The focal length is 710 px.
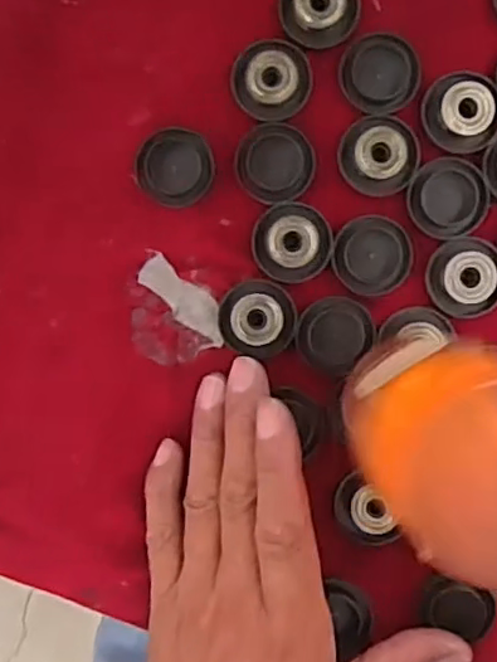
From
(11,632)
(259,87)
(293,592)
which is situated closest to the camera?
(293,592)

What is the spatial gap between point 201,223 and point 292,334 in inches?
2.42

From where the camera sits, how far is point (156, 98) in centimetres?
30.3

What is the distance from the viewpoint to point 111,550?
1.044ft

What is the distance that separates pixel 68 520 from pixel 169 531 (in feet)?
0.180

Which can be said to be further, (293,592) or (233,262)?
(233,262)

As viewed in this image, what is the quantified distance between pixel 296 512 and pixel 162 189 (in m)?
0.143

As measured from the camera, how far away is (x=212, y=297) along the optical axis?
30.6 centimetres

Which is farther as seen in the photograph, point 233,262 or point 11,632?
point 11,632

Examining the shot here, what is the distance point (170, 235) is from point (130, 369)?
6.1cm

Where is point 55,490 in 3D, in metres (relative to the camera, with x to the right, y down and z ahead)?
(-0.087, 0.072, 0.321)

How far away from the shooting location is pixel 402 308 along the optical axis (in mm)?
299

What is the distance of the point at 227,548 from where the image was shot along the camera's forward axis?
281mm

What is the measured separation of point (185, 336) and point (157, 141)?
8.3 centimetres

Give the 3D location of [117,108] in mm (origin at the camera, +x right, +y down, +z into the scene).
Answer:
(-56, -95, 302)

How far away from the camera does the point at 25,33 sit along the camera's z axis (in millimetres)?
301

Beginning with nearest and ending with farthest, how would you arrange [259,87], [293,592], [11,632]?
[293,592] → [259,87] → [11,632]

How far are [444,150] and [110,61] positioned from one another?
0.147m

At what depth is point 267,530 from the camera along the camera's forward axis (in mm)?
266

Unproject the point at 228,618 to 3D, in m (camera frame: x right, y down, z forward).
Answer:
(-0.008, 0.110, 0.273)

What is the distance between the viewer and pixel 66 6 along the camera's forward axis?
0.991ft

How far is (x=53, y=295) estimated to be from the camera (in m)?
0.315
